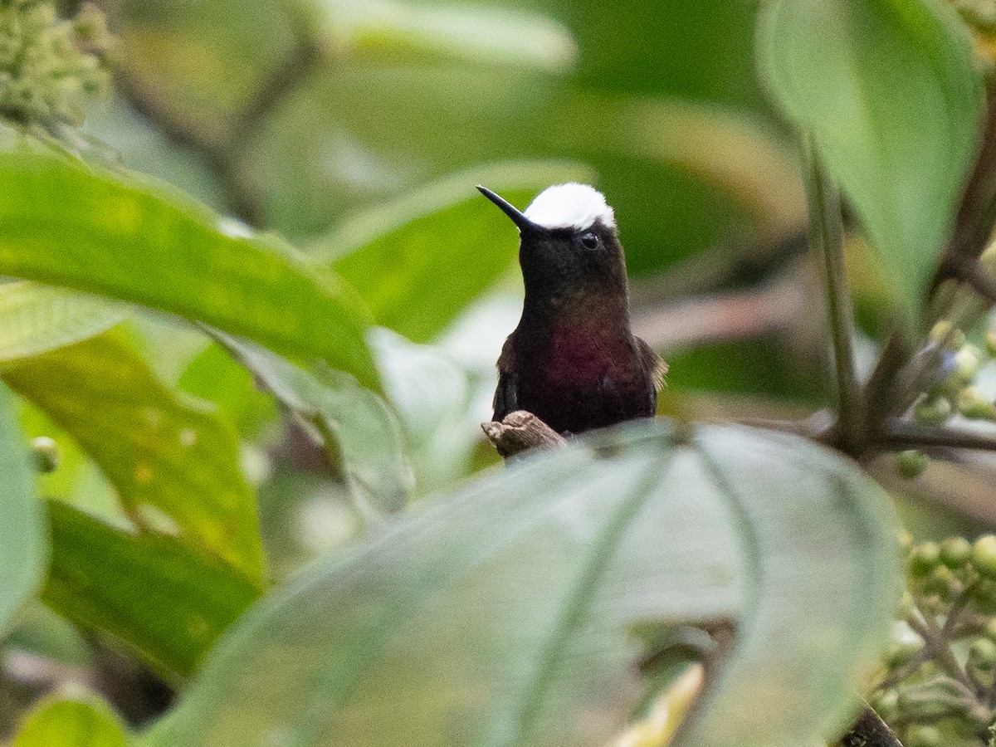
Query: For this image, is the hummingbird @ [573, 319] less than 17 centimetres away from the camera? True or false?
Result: false
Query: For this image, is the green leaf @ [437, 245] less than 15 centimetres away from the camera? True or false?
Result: false
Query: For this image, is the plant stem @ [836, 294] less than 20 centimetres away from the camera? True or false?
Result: false
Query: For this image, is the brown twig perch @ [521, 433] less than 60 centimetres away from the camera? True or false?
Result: true
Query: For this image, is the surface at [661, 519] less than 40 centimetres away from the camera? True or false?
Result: true
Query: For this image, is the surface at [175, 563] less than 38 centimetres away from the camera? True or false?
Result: true
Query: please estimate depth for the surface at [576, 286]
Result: 35.3 centimetres
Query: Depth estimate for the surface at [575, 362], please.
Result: 34.4 centimetres
